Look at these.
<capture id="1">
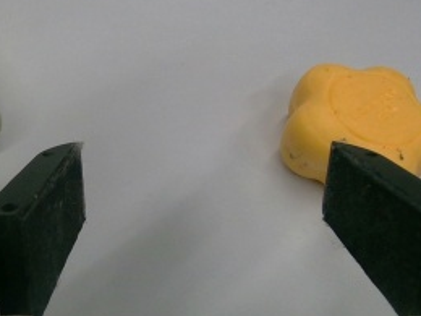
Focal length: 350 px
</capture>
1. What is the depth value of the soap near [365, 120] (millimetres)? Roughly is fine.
roughly 145 millimetres
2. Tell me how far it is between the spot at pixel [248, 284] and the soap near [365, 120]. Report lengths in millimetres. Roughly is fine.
roughly 78 millimetres
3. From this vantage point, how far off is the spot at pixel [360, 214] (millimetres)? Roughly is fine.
roughly 88 millimetres
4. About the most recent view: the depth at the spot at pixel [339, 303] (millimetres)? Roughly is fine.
roughly 142 millimetres
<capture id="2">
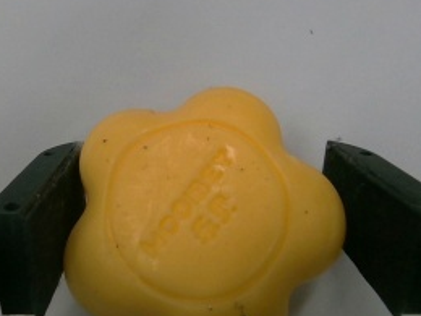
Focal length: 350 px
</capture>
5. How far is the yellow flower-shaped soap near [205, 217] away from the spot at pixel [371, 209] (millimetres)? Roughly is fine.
roughly 38 millimetres
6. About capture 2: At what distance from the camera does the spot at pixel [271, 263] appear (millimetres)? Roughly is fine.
roughly 69 millimetres
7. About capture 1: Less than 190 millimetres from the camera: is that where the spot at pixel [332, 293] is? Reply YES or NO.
YES
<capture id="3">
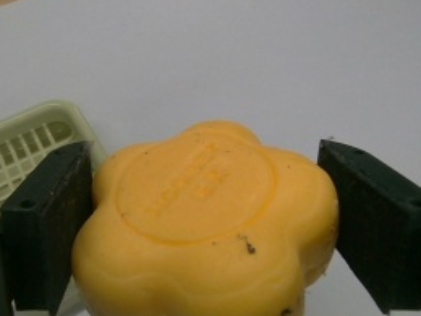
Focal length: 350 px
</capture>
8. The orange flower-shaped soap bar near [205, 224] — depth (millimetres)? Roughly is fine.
roughly 71 millimetres
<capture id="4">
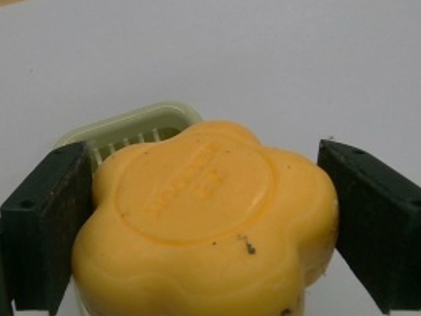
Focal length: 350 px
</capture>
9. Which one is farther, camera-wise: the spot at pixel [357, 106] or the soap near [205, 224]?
the spot at pixel [357, 106]
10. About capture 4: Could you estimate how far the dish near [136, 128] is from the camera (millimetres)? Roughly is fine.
roughly 192 millimetres
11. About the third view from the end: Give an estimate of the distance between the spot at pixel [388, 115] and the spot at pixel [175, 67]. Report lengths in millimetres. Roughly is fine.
roughly 73 millimetres
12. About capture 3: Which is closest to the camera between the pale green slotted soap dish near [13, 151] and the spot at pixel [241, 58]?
the pale green slotted soap dish near [13, 151]
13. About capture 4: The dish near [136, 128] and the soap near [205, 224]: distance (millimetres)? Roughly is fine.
roughly 130 millimetres
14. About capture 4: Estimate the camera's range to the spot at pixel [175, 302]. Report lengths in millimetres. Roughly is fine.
roughly 65 millimetres
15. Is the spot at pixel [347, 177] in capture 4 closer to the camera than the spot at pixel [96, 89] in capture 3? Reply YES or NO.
YES
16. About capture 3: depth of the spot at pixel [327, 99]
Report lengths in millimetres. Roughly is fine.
roughly 290 millimetres
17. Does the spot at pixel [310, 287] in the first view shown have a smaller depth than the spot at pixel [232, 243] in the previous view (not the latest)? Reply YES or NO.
NO
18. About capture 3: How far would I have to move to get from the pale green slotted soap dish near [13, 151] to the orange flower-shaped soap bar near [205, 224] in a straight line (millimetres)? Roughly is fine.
roughly 196 millimetres
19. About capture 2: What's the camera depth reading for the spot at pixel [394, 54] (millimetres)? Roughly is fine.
roughly 131 millimetres
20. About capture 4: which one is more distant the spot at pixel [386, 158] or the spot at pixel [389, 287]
the spot at pixel [386, 158]
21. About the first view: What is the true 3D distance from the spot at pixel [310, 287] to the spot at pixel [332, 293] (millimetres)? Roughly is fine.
roughly 9 millimetres
